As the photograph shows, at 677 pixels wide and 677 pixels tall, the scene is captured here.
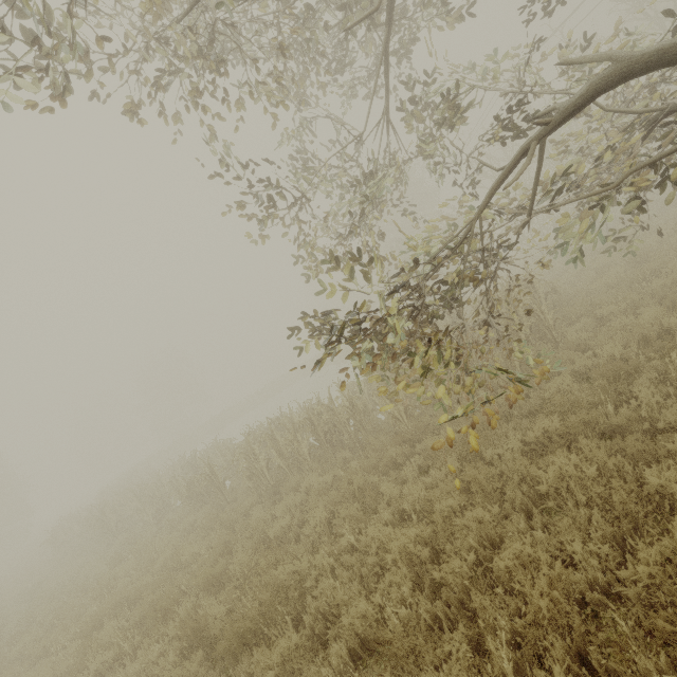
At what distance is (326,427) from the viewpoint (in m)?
10.2

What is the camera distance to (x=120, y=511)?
1519cm

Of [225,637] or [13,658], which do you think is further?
[13,658]

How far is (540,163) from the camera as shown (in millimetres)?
4125

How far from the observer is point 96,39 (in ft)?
11.0

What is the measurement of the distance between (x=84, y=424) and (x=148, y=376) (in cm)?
1991

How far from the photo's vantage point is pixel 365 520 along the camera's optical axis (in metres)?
5.98

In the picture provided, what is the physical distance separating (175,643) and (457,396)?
7.56 metres

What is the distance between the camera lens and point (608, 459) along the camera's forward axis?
4324 millimetres

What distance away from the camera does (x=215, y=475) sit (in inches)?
437

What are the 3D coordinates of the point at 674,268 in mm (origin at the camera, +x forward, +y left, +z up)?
(7898, -7837, 1641)

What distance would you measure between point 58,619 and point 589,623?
13.3 meters

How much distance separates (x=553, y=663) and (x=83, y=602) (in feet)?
43.3

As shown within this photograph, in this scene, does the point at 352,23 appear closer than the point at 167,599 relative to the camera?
Yes

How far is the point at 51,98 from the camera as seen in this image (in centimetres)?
338

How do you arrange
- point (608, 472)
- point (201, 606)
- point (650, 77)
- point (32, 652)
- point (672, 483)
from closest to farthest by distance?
point (672, 483) → point (608, 472) → point (650, 77) → point (201, 606) → point (32, 652)

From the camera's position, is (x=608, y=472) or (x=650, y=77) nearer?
(x=608, y=472)

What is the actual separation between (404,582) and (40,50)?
6.75 meters

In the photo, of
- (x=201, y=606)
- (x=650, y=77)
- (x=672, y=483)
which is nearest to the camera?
(x=672, y=483)

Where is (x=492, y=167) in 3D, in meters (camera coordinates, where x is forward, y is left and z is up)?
(5.00, -2.27, 2.52)

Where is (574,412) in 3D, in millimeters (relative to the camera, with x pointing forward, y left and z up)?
(5594, -3907, -1215)

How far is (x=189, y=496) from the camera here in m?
12.3
